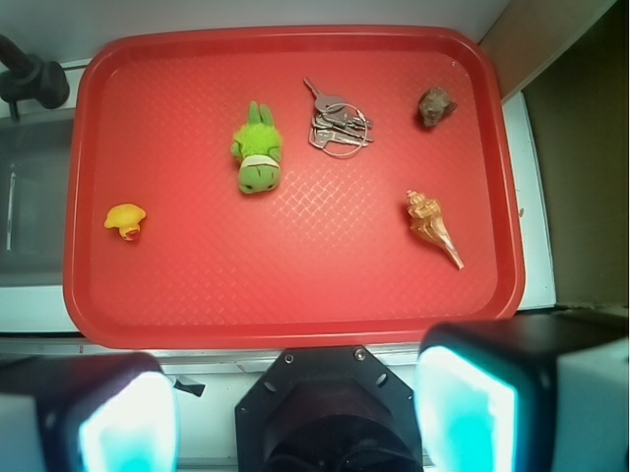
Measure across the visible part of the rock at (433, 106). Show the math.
Actual span: about 3.5 cm
Edge pixels: (421, 117), (448, 94)
Span in the image = sqrt((448 - 421)^2 + (117 - 94)^2) = 35 px
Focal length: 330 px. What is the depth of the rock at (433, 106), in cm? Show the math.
Distance from the camera = focal length * actual span / span in the image = 330 * 3.5 / 35 = 33.0 cm
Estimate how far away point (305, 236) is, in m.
0.30
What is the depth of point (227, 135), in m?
0.32
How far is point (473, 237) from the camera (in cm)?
30.9
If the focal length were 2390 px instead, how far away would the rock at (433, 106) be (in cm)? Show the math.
Distance from the camera = focal length * actual span / span in the image = 2390 * 3.5 / 35 = 239.0 cm
